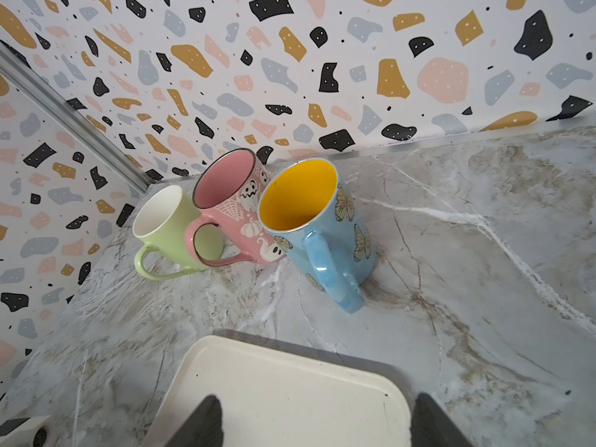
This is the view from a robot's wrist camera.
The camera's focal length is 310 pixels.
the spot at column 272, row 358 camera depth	13 inches
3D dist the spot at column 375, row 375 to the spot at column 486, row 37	13 inches
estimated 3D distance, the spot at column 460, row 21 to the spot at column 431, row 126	5 inches
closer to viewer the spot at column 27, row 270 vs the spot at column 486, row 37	the spot at column 486, row 37
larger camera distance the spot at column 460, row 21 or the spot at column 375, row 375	the spot at column 460, row 21
